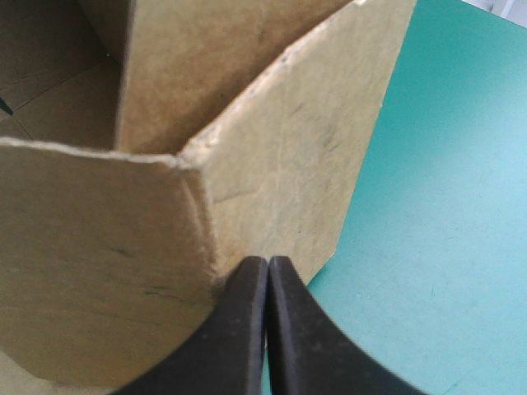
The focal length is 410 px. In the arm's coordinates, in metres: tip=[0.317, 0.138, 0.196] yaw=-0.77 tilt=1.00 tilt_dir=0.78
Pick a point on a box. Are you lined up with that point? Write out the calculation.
Box: at (134, 203)
Spot straight below the gripper: (254, 377)
Gap right in the image: about -0.031 m
Gap up in the image: about 0.000 m
Image right, in the arm's axes = (cos(yaw), sin(yaw)) = (cos(-0.77), sin(-0.77)) = (0.718, -0.696)
Image up, in the arm's axes = (-sin(yaw), cos(yaw)) = (0.696, 0.718)
Move = gap right * image right + gap up * image up = -0.031 * (0.718, -0.696) + 0.000 * (0.696, 0.718) = (-0.022, 0.022) m
Target = tip + move = (0.317, 0.138) + (-0.022, 0.022) = (0.295, 0.160) m
Length of the move = sqrt((-0.022)^2 + 0.022^2) = 0.031 m
Lined up (within 0.02 m)? 0.031 >= 0.02, so no
